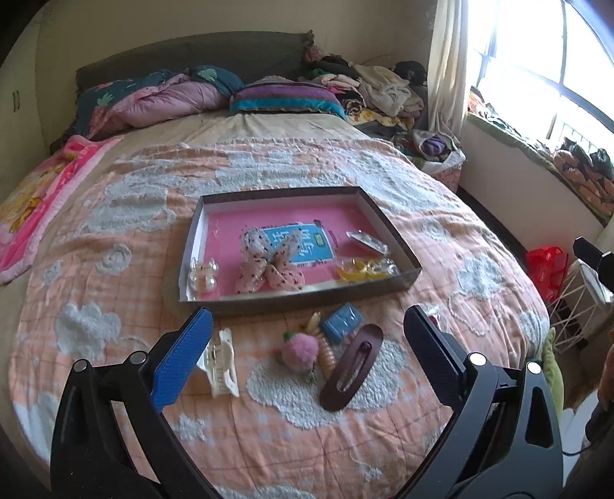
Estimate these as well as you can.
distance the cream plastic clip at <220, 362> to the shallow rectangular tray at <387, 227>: 310 millimeters.
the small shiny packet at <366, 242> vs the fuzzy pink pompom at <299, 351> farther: The small shiny packet.
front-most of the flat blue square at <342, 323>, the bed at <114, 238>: The flat blue square.
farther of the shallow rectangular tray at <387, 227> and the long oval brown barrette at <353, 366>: The shallow rectangular tray.
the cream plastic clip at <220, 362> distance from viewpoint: 191 millimeters.
